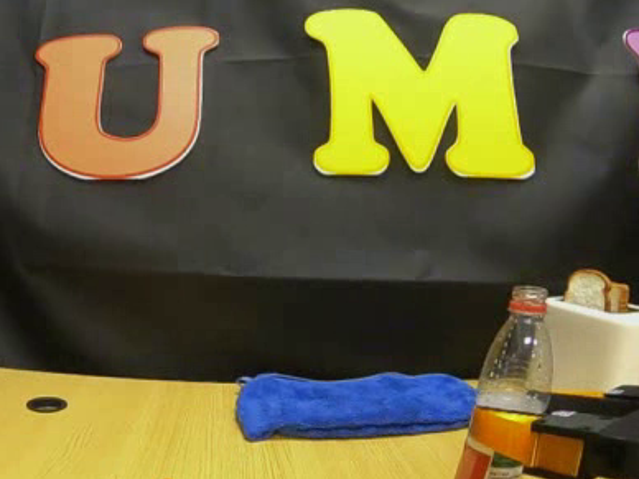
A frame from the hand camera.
Operator: What distance is the spot at pixel (289, 247) from the camera at? Answer in mm. Reply in plain English.
Robot: The spot at pixel (289, 247) is at a depth of 784mm.
Operator: If I'm looking through this camera, how far away is the spot at pixel (389, 330)? Answer in mm. Reply in plain English.
Robot: The spot at pixel (389, 330) is at a depth of 788mm.
Operator: please estimate depth for the spot at pixel (140, 66)
Answer in mm. Reply in plain English.
Robot: The camera is separated from the spot at pixel (140, 66) by 823mm.
Operator: Compute the depth of the spot at pixel (86, 260) in camera coordinates. Answer in mm. Reply in plain English.
Robot: The distance between the lens and the spot at pixel (86, 260) is 768mm.
Operator: Let me know the depth of the spot at pixel (361, 224). Answer in mm. Reply in plain English.
Robot: The spot at pixel (361, 224) has a depth from the camera of 791mm.
Operator: The spot at pixel (433, 325) — depth? Answer in mm. Reply in plain English.
Robot: From the viewpoint of this photo, the spot at pixel (433, 325) is 791mm away.
Operator: So how far away from us is the spot at pixel (506, 272) in this picture? Answer in mm. Reply in plain English.
Robot: The camera sees the spot at pixel (506, 272) at a depth of 793mm.
